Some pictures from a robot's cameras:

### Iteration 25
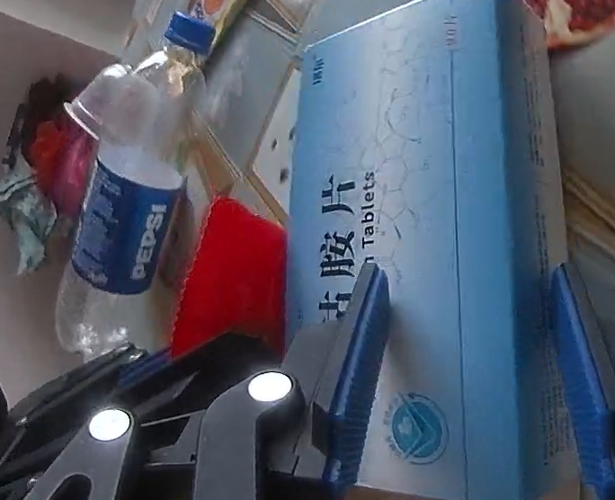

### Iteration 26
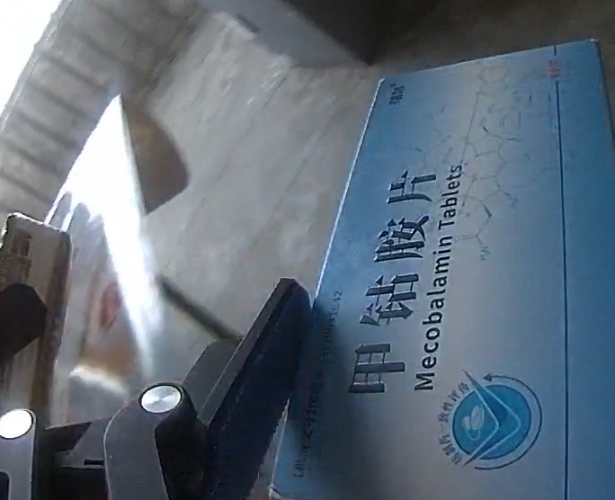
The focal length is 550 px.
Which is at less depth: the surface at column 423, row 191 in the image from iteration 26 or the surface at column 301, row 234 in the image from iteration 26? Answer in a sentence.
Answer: The surface at column 423, row 191 in the image from iteration 26 sits closer.
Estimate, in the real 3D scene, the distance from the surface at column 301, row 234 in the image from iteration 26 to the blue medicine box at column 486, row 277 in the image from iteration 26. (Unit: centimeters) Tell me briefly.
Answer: Roughly 96.3 centimetres.
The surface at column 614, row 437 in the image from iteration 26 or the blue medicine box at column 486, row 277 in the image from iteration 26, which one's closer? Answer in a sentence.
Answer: It's the surface at column 614, row 437 in the image from iteration 26.
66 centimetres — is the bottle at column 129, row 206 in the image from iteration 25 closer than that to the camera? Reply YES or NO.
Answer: YES
